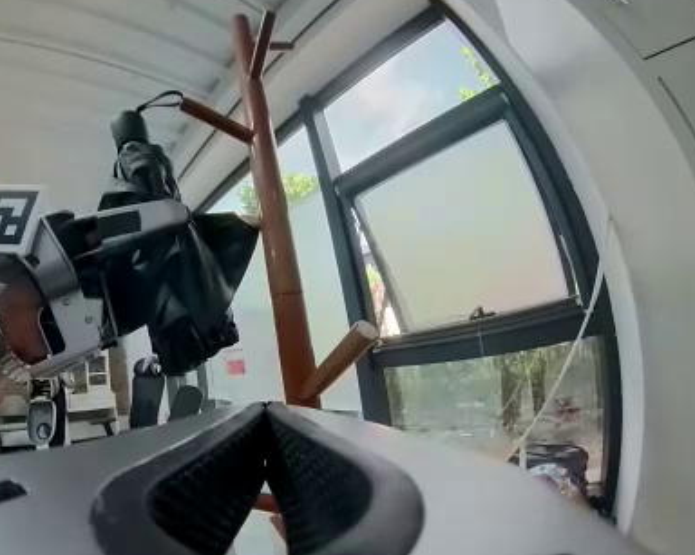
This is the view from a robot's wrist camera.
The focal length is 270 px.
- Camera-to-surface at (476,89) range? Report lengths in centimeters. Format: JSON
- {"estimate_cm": 102.8}
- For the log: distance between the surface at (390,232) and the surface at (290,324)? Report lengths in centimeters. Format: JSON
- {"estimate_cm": 112.3}
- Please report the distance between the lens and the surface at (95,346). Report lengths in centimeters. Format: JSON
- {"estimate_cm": 13.8}
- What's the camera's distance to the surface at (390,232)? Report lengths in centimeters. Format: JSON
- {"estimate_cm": 130.5}
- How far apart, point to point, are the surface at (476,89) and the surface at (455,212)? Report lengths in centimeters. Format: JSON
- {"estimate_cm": 54.1}
